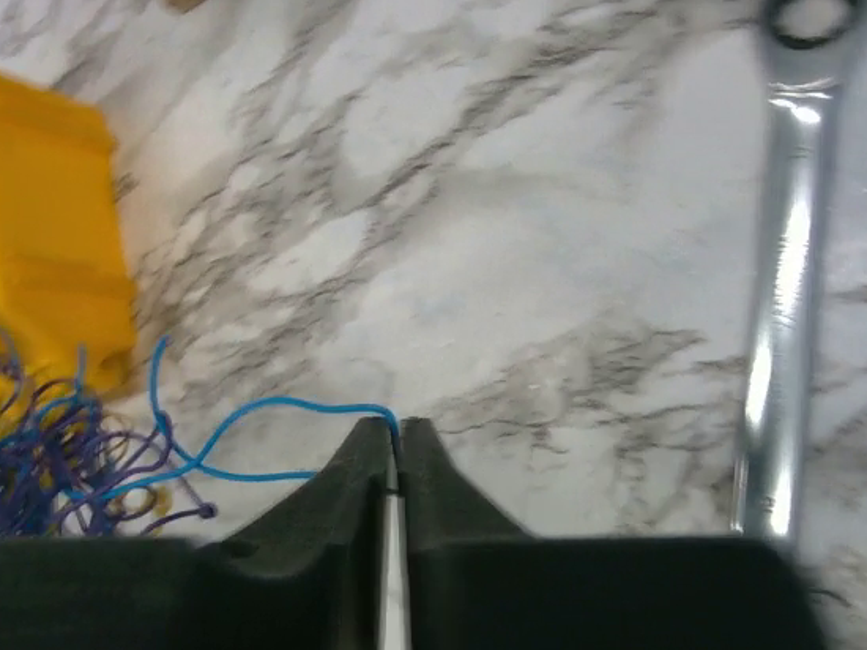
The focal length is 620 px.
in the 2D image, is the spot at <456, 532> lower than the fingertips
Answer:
Yes.
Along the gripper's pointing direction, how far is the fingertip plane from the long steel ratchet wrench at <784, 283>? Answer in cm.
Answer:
6 cm.
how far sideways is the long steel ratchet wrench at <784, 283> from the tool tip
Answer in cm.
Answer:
12 cm right.
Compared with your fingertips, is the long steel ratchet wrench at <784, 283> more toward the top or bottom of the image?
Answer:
Top.
